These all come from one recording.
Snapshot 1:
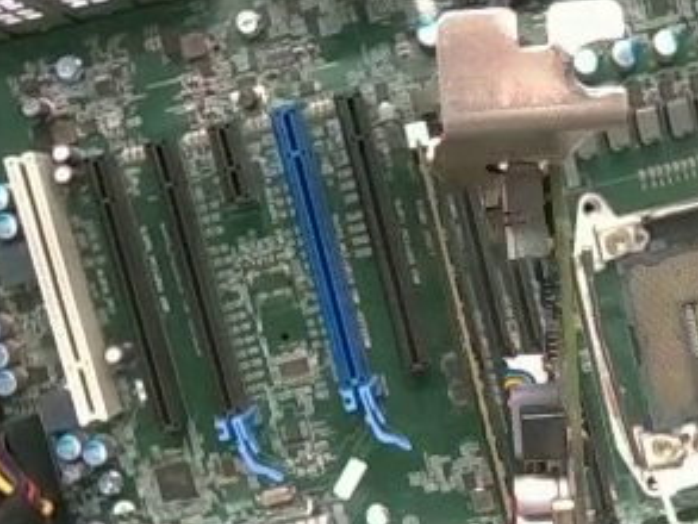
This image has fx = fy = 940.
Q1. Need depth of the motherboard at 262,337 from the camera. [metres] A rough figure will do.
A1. 0.31 meters

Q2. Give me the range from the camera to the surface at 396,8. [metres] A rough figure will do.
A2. 0.30 meters

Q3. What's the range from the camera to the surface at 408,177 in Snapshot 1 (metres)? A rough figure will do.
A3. 0.30 meters

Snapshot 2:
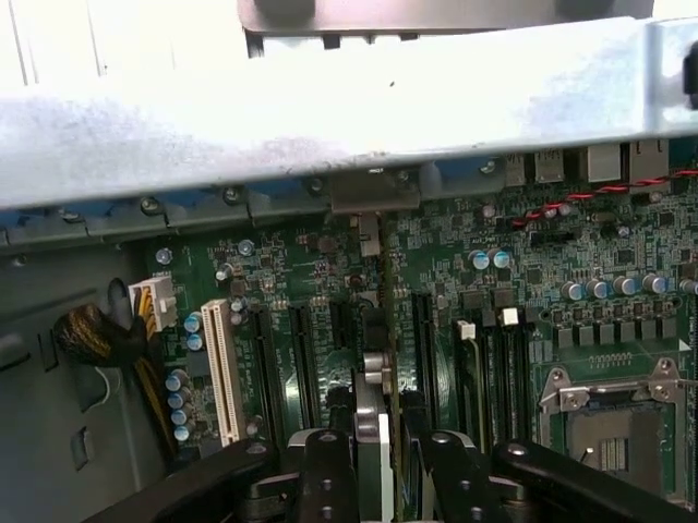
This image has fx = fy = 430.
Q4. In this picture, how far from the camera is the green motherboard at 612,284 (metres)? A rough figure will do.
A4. 0.21 meters

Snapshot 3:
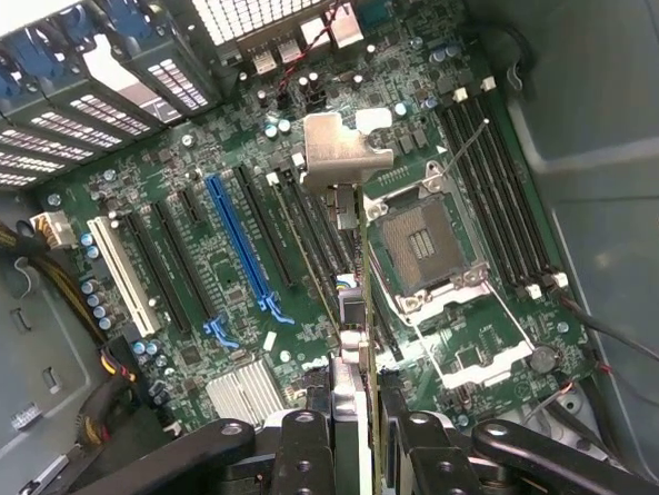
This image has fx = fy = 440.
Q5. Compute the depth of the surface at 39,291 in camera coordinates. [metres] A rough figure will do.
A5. 0.27 meters

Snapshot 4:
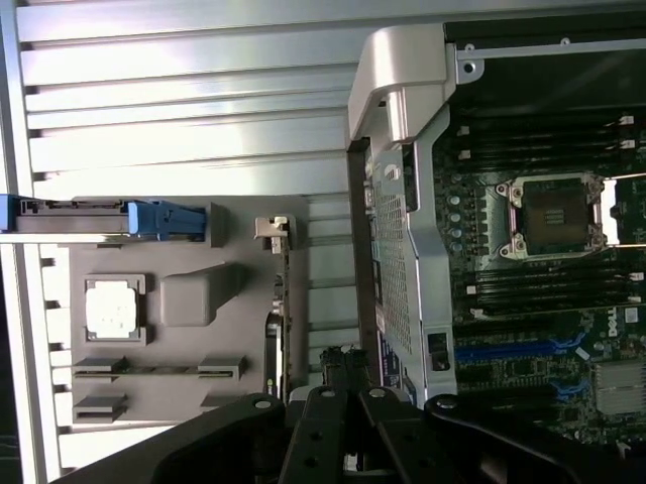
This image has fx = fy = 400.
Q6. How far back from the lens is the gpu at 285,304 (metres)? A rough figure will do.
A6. 0.29 meters

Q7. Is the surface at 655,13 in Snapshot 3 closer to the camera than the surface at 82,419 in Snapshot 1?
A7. yes

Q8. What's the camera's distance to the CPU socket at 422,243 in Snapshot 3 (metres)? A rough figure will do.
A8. 0.31 meters

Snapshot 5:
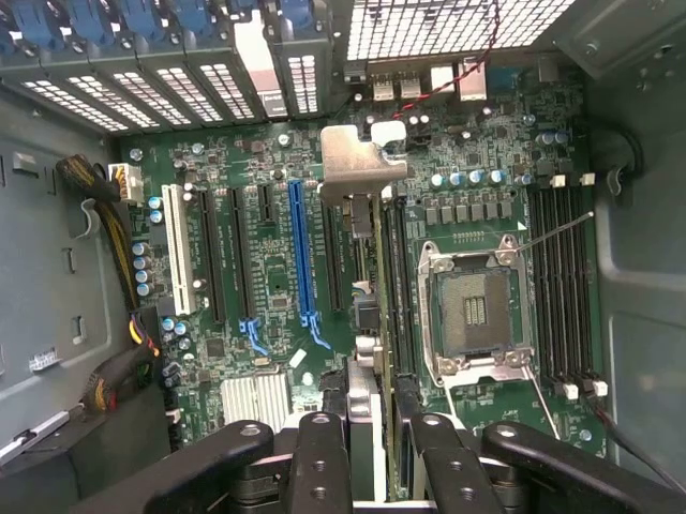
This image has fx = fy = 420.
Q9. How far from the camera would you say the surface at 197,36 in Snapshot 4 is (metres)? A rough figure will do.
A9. 0.36 meters

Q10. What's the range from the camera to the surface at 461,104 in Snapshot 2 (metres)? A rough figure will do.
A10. 0.06 meters

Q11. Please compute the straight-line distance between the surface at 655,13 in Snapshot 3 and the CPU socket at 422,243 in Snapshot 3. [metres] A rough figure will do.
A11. 0.17 meters

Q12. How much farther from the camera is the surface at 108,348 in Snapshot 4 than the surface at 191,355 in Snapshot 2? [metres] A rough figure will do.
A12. 0.15 meters

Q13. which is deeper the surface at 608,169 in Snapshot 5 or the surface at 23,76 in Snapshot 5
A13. the surface at 608,169 in Snapshot 5

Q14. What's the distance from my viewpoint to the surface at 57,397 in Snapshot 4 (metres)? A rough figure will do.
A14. 0.37 meters

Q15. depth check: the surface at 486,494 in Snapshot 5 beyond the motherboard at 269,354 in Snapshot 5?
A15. no

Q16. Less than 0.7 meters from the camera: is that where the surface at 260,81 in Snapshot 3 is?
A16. yes

